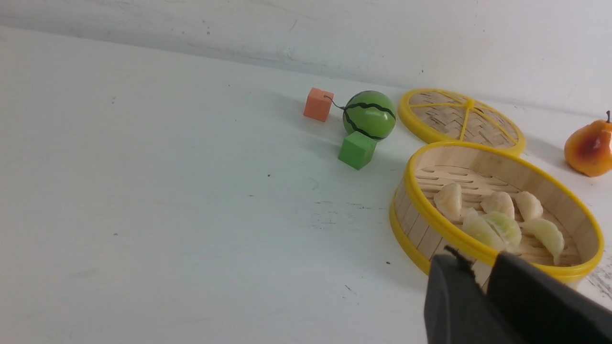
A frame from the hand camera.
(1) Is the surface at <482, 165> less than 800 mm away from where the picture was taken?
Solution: Yes
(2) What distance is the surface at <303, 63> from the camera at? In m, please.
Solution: About 0.825 m from the camera.
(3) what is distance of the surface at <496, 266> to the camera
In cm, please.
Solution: Roughly 10.8 cm.
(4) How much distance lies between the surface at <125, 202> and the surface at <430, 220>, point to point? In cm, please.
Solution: approx 31.2 cm
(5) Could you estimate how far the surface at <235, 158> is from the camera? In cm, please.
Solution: I'd estimate 55.0 cm.
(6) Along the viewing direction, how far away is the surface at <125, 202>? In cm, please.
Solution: The camera is 44.7 cm from the surface at <125, 202>.
